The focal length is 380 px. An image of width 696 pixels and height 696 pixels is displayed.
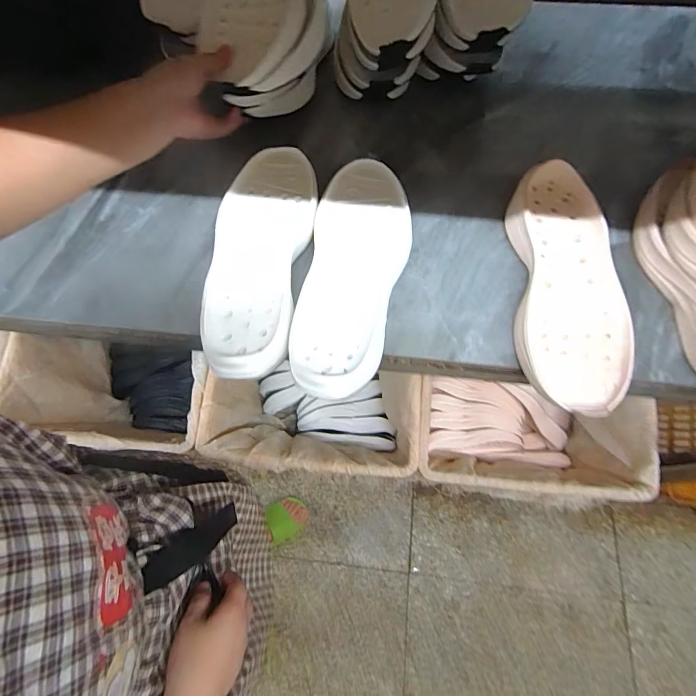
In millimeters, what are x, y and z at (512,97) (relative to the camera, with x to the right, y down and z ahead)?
(230, -350, 535)

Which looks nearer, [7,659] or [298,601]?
[7,659]

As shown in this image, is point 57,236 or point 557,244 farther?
point 57,236

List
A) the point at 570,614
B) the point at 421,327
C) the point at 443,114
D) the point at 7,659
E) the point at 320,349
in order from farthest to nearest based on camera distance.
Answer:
the point at 570,614 > the point at 443,114 > the point at 421,327 > the point at 320,349 > the point at 7,659

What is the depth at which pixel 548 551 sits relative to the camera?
1.185 metres

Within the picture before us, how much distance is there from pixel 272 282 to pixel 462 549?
112.4 cm

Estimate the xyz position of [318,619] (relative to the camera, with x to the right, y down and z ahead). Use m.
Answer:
(-0.085, 0.793, 1.117)

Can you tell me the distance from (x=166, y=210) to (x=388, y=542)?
111.4 centimetres

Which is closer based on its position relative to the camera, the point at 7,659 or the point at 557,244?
the point at 7,659

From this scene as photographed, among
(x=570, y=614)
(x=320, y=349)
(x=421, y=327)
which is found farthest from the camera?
(x=570, y=614)

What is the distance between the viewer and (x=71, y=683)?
18.3 centimetres

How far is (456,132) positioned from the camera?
533 mm

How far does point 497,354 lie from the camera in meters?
0.392

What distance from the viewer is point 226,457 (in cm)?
80.0

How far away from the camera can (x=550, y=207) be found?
16.96 inches

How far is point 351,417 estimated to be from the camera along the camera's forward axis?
1.087 m

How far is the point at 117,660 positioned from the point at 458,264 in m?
0.437

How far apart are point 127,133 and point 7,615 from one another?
1.271 feet

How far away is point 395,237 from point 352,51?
10.46 inches

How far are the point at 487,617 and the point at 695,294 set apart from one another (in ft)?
3.686

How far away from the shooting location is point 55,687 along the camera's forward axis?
0.176 m

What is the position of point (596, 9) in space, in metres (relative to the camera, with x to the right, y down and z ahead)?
(0.394, -0.536, 0.606)

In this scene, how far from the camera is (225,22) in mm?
438
